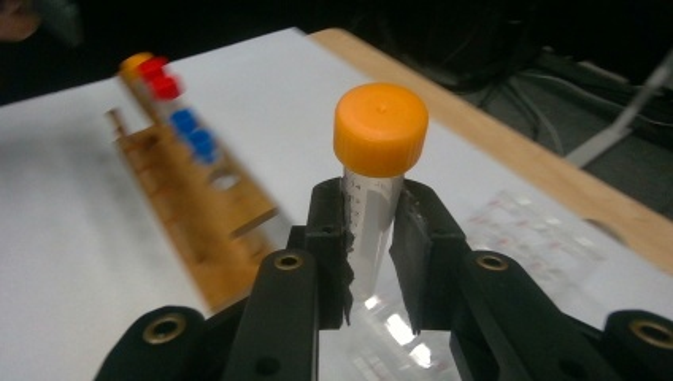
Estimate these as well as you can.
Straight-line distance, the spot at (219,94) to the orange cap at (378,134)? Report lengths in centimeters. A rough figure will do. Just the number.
46

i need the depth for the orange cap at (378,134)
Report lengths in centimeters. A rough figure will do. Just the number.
6

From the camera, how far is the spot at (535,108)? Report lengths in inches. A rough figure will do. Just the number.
62

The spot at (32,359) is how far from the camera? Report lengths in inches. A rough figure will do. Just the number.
9

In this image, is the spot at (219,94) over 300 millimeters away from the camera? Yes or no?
yes

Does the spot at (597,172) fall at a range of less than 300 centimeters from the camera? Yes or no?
yes

